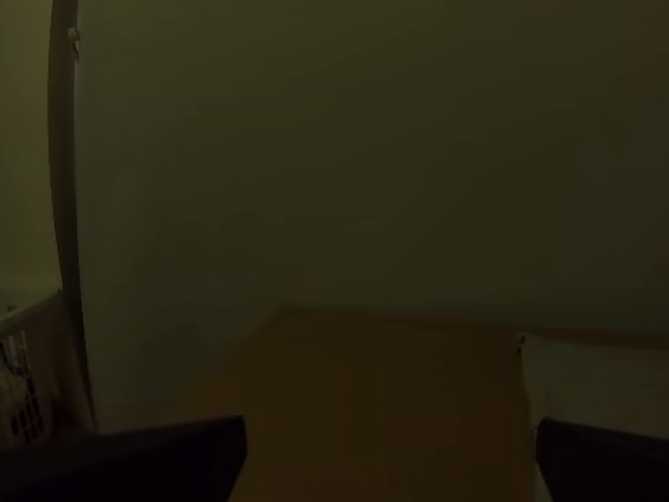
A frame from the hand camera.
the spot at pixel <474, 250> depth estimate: 0.553 m.
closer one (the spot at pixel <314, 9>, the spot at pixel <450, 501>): The spot at pixel <450, 501>.
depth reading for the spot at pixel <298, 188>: 0.592 m.
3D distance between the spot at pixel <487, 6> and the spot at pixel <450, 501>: 0.493 m.
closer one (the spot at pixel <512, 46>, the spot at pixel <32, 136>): The spot at pixel <512, 46>.
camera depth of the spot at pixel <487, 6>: 0.486 m.
